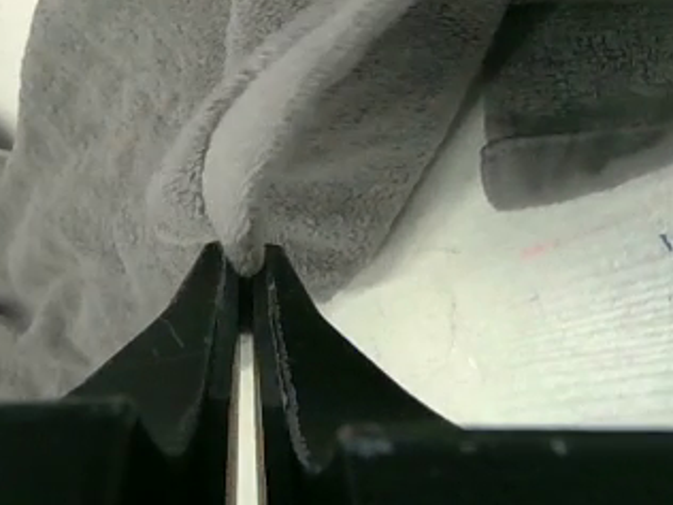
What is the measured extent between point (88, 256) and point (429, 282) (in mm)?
170

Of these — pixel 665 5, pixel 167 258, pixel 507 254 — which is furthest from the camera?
pixel 167 258

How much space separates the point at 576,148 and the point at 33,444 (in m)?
0.16

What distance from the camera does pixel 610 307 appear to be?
0.692 ft

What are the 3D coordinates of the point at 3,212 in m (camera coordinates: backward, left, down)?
(-0.423, 0.174, -0.021)

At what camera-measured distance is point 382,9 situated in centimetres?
14.8

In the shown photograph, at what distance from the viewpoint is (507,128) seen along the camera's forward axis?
190 mm

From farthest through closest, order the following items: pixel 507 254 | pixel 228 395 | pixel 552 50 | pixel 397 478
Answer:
1. pixel 507 254
2. pixel 552 50
3. pixel 228 395
4. pixel 397 478

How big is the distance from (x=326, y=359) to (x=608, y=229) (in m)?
0.13

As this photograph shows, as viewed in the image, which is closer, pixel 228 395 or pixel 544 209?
pixel 228 395

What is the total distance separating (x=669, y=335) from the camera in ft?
0.66

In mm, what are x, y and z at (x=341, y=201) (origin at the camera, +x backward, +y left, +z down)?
(-229, -1, -14)

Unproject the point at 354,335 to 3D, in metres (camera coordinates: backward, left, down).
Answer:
(-0.284, -0.005, 0.027)

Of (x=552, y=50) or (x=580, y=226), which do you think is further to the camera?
(x=580, y=226)

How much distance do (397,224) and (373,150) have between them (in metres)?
0.04

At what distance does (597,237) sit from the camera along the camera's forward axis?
0.678ft

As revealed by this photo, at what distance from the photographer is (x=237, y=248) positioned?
0.13 metres

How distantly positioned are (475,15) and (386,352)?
0.13m

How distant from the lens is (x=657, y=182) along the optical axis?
0.626 feet

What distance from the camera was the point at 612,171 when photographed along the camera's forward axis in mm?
178

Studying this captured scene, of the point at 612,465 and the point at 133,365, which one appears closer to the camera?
the point at 612,465

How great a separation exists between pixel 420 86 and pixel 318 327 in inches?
3.99

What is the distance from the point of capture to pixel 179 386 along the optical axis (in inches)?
3.32
